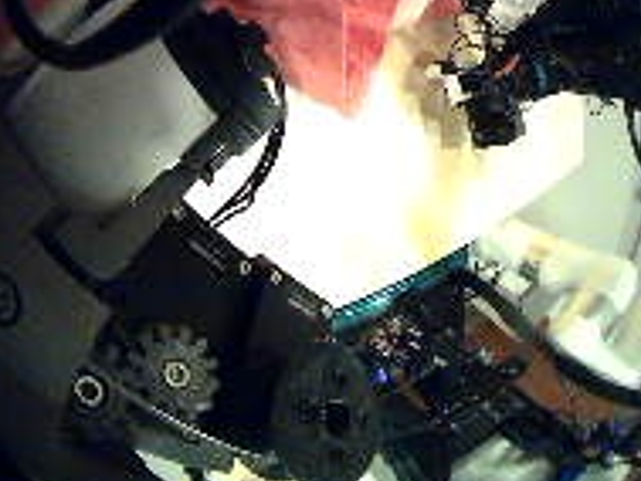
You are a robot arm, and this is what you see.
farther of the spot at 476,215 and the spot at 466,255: the spot at 466,255
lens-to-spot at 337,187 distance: 0.32 meters
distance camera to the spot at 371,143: 0.30 meters
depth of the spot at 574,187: 0.84 meters
